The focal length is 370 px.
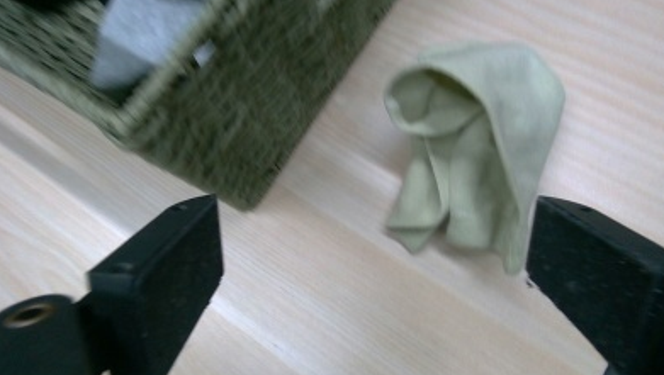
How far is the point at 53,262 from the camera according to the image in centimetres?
23.4

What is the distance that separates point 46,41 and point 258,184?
0.200 m

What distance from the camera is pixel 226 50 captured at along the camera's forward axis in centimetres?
12.5

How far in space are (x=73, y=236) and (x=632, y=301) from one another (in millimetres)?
276

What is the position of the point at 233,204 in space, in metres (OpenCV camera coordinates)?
(-0.051, 0.009, 0.195)

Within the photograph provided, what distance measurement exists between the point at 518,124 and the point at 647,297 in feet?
0.433

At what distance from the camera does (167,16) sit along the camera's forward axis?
22.6cm

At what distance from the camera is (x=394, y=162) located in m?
0.214

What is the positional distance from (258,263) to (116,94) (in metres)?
0.137

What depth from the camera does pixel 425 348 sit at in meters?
0.191

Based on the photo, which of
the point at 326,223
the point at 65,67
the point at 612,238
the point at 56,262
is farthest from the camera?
the point at 65,67

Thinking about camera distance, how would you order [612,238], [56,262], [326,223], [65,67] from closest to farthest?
1. [612,238]
2. [326,223]
3. [56,262]
4. [65,67]

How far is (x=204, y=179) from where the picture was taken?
0.516ft

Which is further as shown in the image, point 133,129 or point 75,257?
point 75,257

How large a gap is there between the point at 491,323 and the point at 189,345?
0.545 ft

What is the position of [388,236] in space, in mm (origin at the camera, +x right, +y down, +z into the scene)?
(31, 28, 206)

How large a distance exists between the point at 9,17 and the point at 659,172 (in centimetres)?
43.5

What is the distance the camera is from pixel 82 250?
0.763ft

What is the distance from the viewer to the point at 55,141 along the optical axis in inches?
9.94

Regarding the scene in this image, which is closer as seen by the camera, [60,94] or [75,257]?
[60,94]

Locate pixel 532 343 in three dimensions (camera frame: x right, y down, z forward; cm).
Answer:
(10.2, 8.0, 18.4)

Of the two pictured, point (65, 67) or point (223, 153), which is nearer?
point (223, 153)

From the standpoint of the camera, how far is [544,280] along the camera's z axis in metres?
0.089
